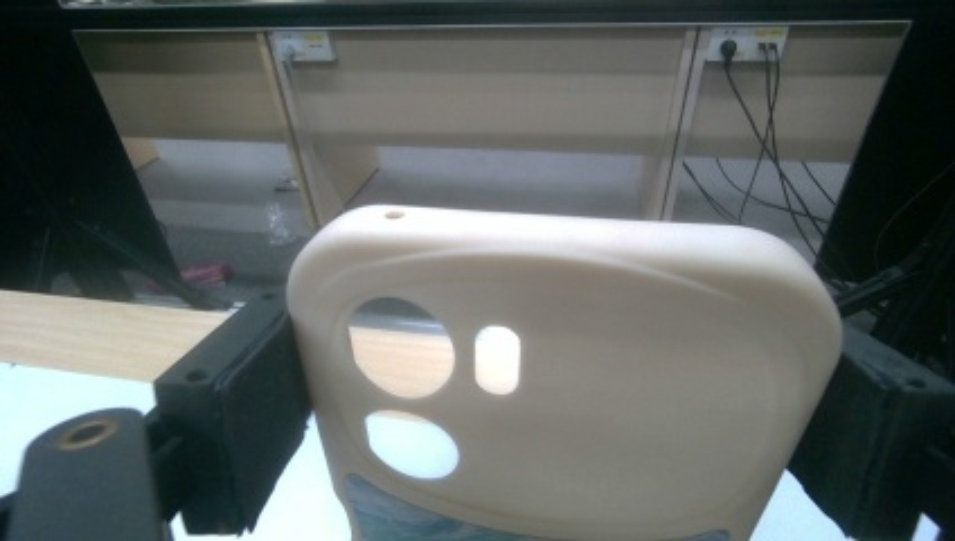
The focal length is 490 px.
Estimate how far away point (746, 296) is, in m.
0.065
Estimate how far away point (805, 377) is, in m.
0.069
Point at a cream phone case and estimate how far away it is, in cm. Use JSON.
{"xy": [564, 373], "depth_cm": 7.4}
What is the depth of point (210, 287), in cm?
154.7
